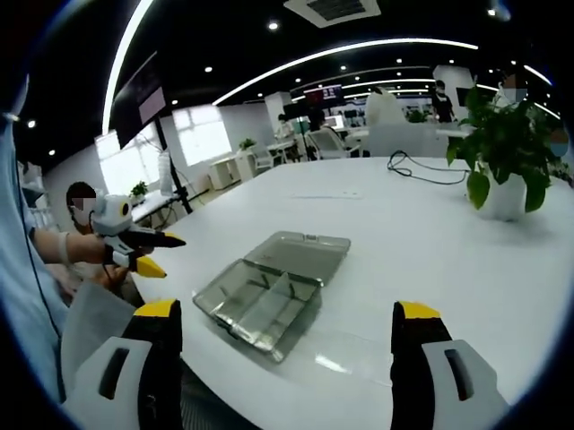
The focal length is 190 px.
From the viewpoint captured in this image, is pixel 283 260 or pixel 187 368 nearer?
pixel 187 368

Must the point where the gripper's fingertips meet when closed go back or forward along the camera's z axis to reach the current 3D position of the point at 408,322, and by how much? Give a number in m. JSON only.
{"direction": "back", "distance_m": 0.051}

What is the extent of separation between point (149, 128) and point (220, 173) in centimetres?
242.8

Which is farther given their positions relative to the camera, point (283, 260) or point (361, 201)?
point (361, 201)

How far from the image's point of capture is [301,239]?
375mm

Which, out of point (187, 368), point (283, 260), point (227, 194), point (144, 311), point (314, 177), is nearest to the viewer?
point (144, 311)

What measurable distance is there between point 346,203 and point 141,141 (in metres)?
5.154

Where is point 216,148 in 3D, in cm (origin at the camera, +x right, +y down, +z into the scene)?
(-210.2, -211.9, 508.3)

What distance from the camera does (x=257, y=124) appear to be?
6.023 metres

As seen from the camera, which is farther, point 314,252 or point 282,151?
point 282,151

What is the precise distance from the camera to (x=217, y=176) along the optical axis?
4.594 metres

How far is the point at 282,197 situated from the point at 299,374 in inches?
23.96

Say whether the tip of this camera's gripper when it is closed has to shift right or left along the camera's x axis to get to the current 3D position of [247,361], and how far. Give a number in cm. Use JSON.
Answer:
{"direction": "left", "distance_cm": 5.4}

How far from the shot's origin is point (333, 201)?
57.2cm

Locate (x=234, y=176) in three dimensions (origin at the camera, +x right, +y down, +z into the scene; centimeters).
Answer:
(-140.9, -113.7, 483.3)

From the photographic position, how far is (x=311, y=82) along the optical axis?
4.704 meters

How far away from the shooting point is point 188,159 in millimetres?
4497

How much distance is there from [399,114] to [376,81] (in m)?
4.259

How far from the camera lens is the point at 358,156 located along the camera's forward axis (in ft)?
7.092

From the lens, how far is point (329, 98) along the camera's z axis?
7.669ft

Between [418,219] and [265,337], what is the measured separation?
397mm

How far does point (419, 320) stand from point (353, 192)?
561 mm

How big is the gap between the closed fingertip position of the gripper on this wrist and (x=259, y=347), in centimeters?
8.7

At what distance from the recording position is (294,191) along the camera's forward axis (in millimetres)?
748

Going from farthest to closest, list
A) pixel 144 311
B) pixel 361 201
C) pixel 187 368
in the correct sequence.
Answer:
pixel 361 201 > pixel 187 368 > pixel 144 311

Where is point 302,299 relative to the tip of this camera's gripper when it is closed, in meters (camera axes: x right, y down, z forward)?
(0.019, 0.059, 0.143)

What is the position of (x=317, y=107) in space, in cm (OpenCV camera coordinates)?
(45.4, -166.8, 246.0)
